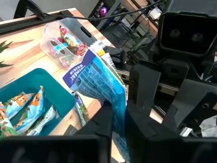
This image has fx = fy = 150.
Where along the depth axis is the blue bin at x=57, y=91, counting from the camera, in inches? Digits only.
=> 14.4
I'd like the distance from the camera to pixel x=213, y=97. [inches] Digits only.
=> 4.9
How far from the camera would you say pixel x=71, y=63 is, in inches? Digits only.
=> 18.6
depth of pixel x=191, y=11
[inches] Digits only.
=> 4.3
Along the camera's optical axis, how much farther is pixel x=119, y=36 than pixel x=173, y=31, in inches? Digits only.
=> 98.8
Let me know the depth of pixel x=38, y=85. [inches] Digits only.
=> 14.5
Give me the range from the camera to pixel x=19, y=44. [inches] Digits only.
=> 16.8
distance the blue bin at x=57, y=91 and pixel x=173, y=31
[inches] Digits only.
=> 12.2
